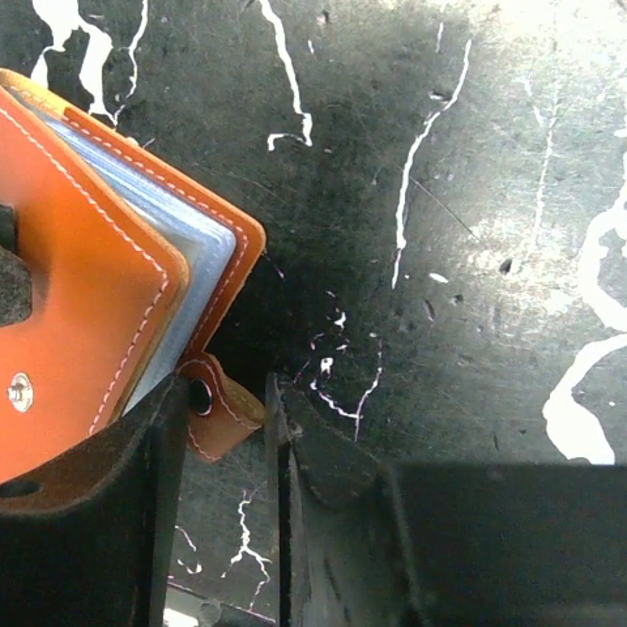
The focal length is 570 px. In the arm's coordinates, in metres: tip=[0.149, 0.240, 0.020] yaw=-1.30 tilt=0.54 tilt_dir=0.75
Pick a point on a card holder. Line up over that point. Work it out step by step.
Card holder: pixel (139, 248)
Going straight down, the gripper lands at: (223, 386)
Offset right in the image ≈ -0.009 m
Offset up in the image ≈ 0.043 m
Image right, in the arm's axes = (cos(yaw), sin(yaw)) = (cos(-1.30), sin(-1.30)) = (0.267, -0.964)
Image up, in the arm's axes = (-sin(yaw), cos(yaw)) = (0.964, 0.267)
Move = offset right × image right + offset up × image up = -0.009 × (0.267, -0.964) + 0.043 × (0.964, 0.267) = (0.039, 0.020) m
New position = tip + move = (0.149, 0.240) + (0.039, 0.020) = (0.188, 0.260) m
Length of the move = √(0.039² + 0.020²) = 0.044 m
Lined up already (within 0.02 m)? 0.044 ≥ 0.02, so no
